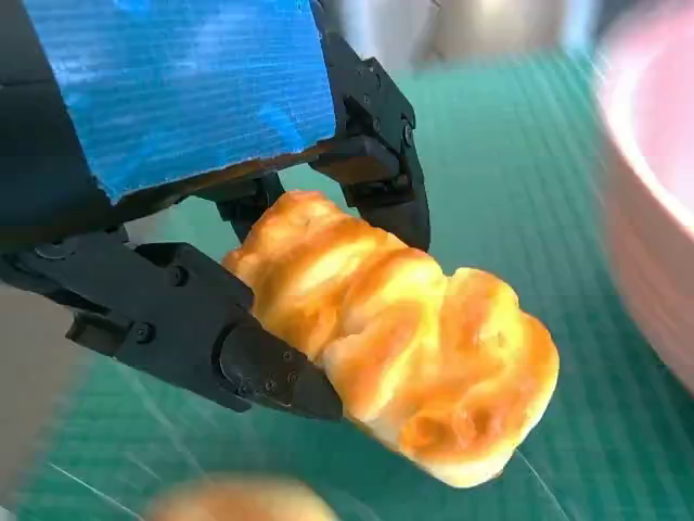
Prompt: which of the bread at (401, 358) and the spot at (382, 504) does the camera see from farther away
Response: The spot at (382, 504).

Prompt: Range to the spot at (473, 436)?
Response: 101 mm.

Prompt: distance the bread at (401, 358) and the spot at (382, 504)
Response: 78 mm.

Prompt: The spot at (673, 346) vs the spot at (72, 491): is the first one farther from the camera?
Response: No.

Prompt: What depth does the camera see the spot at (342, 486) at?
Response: 159 mm.

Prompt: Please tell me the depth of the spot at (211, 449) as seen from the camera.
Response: 176 mm.

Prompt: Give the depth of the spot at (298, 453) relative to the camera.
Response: 170 mm.

